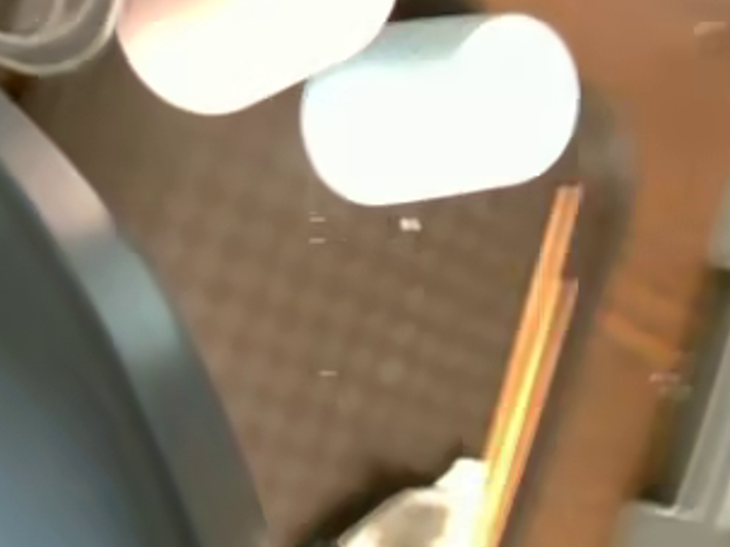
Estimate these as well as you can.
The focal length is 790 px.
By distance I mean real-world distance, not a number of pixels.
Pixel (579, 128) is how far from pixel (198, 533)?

About 382 mm.

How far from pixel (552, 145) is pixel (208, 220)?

About 132 mm.

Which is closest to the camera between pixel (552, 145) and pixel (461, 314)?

Pixel (552, 145).

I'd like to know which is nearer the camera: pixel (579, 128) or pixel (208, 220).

Pixel (208, 220).

